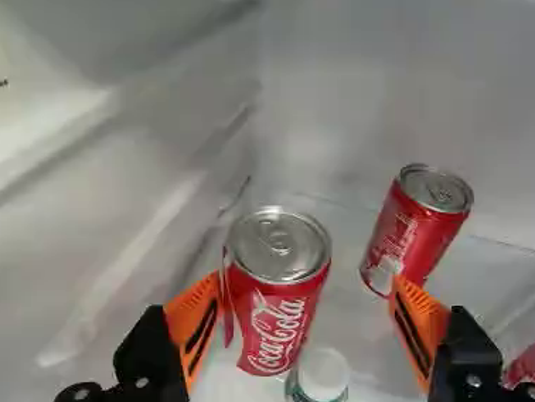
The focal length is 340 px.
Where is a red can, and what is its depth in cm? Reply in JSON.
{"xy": [275, 248], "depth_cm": 17.2}
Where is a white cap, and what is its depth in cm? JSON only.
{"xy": [323, 371], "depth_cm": 26.7}
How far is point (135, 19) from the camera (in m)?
0.14
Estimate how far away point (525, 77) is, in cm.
28.3
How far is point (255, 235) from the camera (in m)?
0.18
